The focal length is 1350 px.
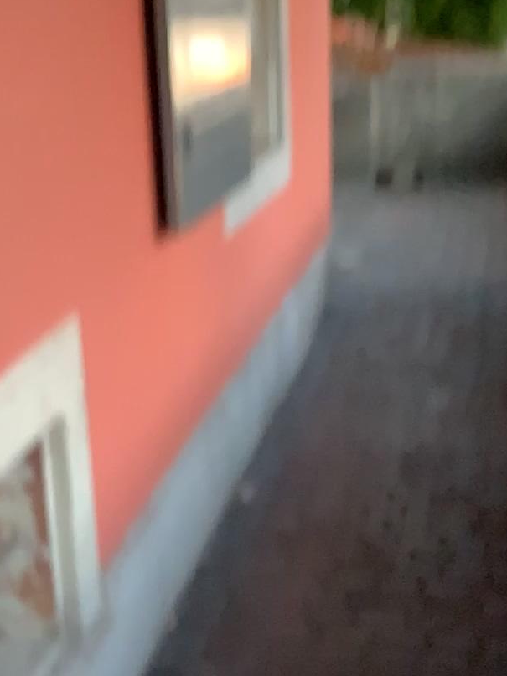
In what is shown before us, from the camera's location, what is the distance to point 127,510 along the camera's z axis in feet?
9.15

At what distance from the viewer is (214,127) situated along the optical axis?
320cm

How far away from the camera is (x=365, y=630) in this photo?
2753 mm

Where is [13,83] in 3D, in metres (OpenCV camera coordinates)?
(-0.35, -0.37, 2.04)

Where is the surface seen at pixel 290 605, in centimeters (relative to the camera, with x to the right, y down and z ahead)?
(8, 57, 288)

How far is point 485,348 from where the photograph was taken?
4.66 meters

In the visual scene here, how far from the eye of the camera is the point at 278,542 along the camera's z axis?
3.21 m

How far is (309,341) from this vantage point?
4875 mm

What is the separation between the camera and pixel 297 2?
486cm

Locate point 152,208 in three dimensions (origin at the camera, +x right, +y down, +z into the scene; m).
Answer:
(-0.21, -0.26, 2.84)

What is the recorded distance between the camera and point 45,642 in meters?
2.31

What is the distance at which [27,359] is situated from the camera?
2050 millimetres
